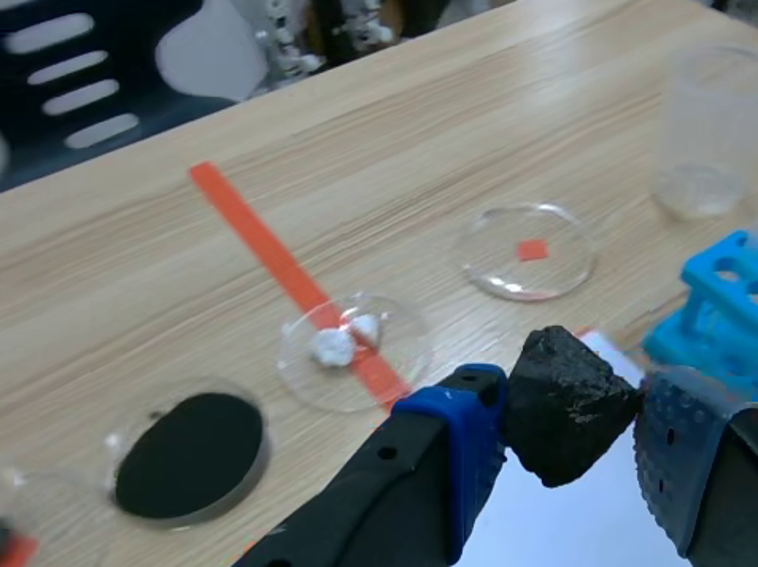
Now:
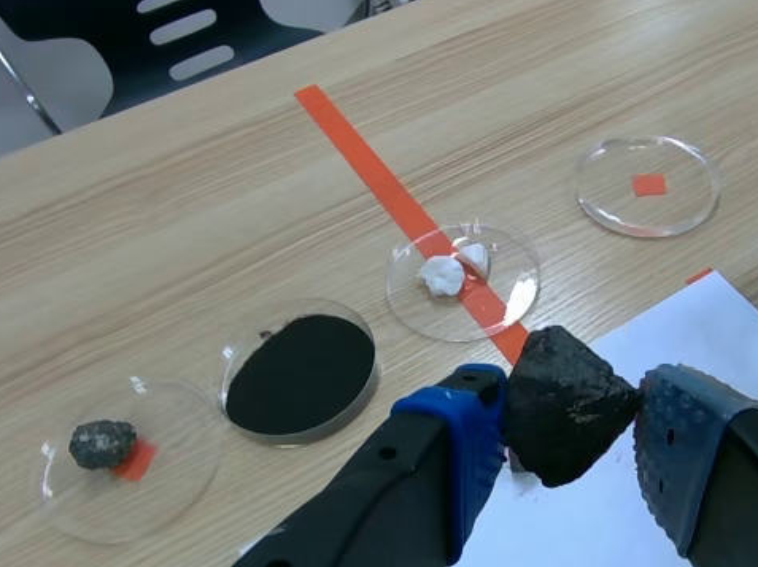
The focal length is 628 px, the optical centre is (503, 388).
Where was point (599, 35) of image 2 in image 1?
[484, 109]
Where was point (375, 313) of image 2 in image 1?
[267, 388]
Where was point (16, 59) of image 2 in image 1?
out of view
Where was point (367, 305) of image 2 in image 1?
[259, 380]
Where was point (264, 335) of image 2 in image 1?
[154, 417]
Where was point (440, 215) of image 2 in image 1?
[332, 287]
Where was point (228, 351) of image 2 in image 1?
[113, 437]
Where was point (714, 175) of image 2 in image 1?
[591, 239]
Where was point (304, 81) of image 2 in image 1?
[198, 158]
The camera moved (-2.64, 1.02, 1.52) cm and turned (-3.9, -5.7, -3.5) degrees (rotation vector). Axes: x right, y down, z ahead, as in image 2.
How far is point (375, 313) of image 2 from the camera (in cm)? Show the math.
Match in image 1: (267, 388)
Lens distortion: small
Without the rotation = (267, 388) rotated by (3.9, 5.7, 3.5) degrees = (337, 334)
Parallax in x = 337 − 375 = -38 px
Pixels from centre = 337 − 503 = -166 px
Depth = (focal length × move right − pixels from centre × move ahead) ÷ parallax = (628 × (-2.64) − (-166) × 1.52) ÷ (-38) = (-1657.92 − (-252.32)) ÷ (-38) = -1405.6 ÷ (-38) = 37.0 cm
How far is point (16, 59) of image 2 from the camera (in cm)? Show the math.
Match in image 1: out of view, so can't triangulate
Estimated depth ≈ 90.4 cm
